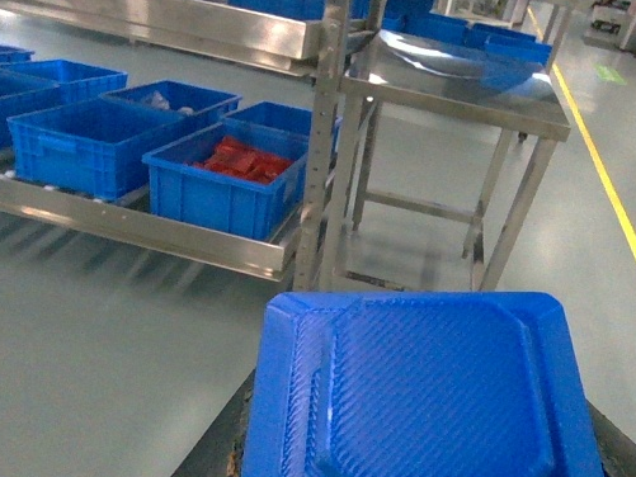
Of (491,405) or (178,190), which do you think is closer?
(491,405)

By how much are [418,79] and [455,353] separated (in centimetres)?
132.4

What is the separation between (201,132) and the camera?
1604 mm

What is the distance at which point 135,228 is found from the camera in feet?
4.673

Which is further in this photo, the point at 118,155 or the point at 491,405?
the point at 118,155

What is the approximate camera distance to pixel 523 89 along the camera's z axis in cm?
135.4

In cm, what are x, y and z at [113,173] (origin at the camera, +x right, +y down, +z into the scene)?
(-54.0, -17.2, 141.7)

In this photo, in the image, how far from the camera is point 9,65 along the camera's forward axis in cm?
204.8

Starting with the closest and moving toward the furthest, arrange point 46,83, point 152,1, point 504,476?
point 504,476 → point 152,1 → point 46,83

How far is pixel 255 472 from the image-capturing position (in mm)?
66

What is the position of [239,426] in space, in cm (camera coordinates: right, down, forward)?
(-1.1, 2.7, 7.3)

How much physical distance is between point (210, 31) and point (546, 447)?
3.776ft

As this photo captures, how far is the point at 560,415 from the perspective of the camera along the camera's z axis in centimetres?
6.3

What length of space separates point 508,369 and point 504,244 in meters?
1.363

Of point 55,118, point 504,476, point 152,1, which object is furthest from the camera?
point 55,118

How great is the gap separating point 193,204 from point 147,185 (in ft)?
0.826

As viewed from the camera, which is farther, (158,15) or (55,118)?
(55,118)

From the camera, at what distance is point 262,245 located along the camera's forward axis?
1.350 metres

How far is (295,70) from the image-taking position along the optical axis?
1.083 meters

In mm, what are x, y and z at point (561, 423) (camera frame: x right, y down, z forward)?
(31, 24, 63)

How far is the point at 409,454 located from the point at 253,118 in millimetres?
2053

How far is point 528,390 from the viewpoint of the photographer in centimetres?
6.4

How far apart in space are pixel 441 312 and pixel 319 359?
0.059ft
